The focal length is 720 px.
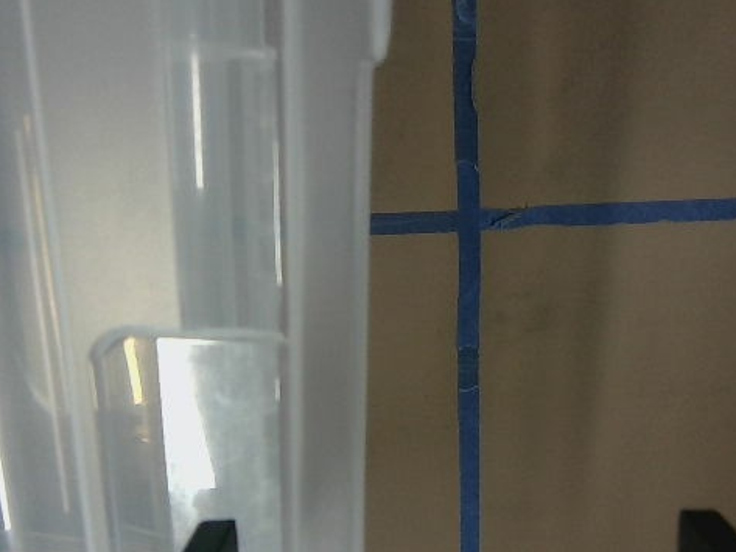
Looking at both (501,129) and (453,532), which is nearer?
(501,129)

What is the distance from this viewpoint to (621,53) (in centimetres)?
29.4

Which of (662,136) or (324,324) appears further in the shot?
(324,324)

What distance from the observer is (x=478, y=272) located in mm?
327

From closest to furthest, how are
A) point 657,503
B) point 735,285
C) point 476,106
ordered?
point 476,106
point 735,285
point 657,503

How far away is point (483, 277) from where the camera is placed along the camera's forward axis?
0.33 meters

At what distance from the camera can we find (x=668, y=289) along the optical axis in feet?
1.07

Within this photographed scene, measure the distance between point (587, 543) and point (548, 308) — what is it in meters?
0.14

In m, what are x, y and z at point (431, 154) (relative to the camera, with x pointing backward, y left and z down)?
(-0.310, -0.027, -0.052)

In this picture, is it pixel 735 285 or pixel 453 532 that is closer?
pixel 735 285

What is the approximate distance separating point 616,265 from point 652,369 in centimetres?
5.7

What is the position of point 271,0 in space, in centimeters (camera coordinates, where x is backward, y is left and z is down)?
(-28.7, 3.8, -10.9)

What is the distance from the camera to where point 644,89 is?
29.8cm

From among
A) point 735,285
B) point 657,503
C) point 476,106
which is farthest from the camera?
point 657,503

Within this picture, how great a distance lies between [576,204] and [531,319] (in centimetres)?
5.7

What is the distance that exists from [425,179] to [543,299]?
3.09 inches

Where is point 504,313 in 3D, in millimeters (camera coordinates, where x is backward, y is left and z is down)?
(-333, -63, 17)

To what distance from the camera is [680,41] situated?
0.29m

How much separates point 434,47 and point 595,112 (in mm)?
73

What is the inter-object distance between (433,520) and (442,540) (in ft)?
0.04

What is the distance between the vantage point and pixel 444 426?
1.161 ft

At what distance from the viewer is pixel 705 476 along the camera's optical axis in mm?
359

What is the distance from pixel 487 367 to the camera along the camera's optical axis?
1.125 feet
